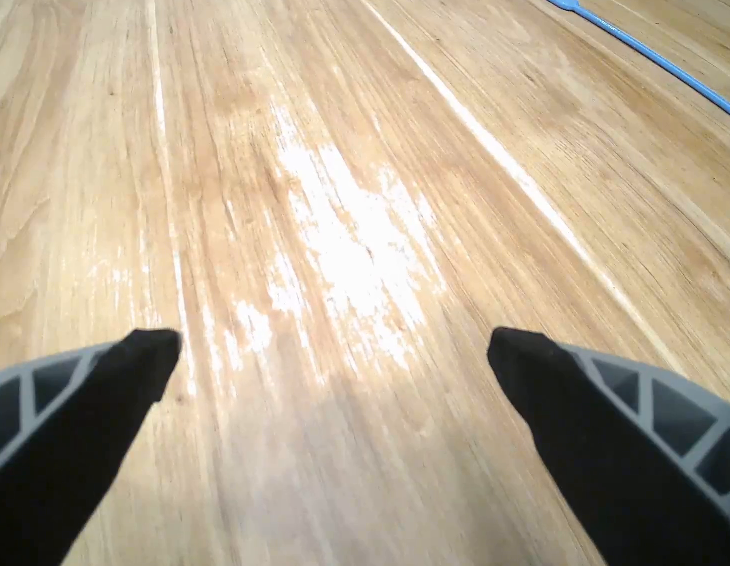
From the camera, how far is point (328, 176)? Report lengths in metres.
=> 0.273 metres
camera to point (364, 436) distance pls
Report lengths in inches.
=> 7.4 inches
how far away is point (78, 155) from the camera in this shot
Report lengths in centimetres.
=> 27.7 centimetres
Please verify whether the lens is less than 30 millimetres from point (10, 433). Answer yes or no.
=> no
